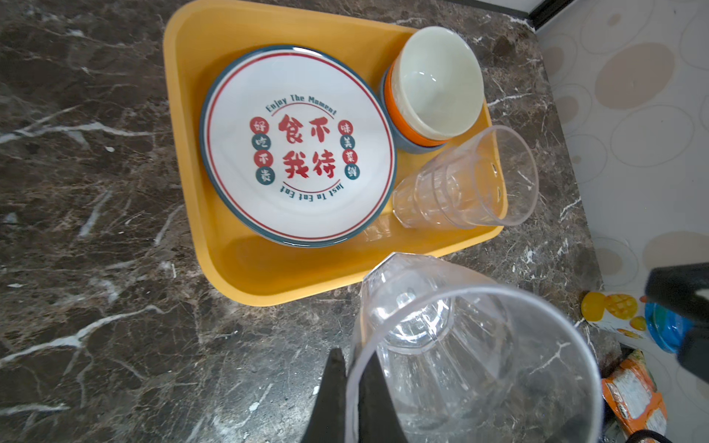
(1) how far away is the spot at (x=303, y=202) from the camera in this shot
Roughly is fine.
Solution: The spot at (x=303, y=202) sits about 10 inches away.
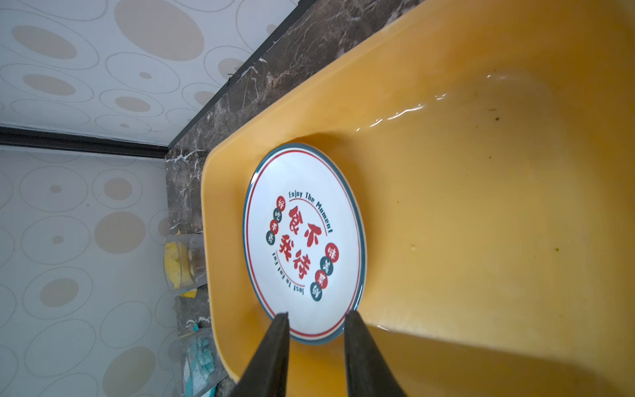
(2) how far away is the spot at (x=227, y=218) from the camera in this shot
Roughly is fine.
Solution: The spot at (x=227, y=218) sits about 12 inches away.
